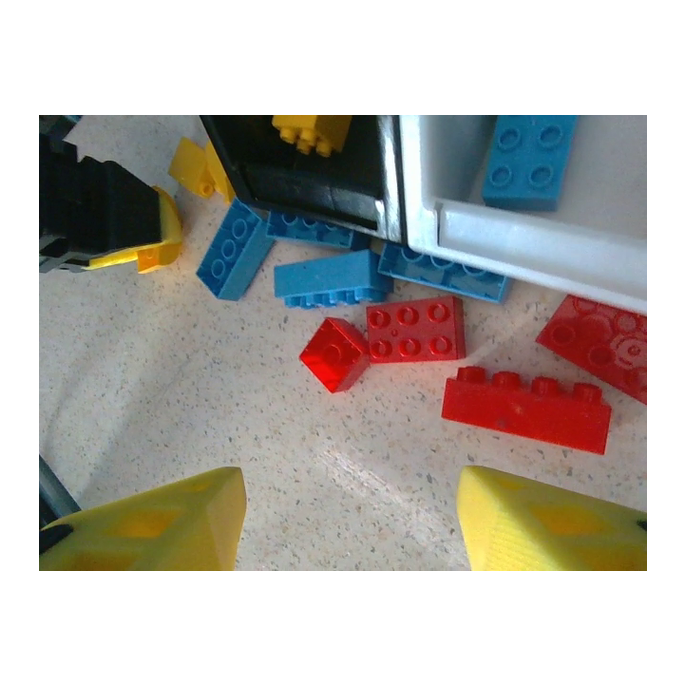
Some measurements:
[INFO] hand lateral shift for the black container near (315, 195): 1.7 centimetres left.
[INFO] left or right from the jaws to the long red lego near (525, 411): Right.
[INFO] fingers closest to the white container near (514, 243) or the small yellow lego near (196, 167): The white container.
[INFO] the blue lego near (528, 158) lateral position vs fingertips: 7.7 centimetres right.
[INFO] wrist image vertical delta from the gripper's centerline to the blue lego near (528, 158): 7.5 centimetres up.
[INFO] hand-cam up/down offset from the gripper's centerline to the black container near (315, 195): 5.7 centimetres up.
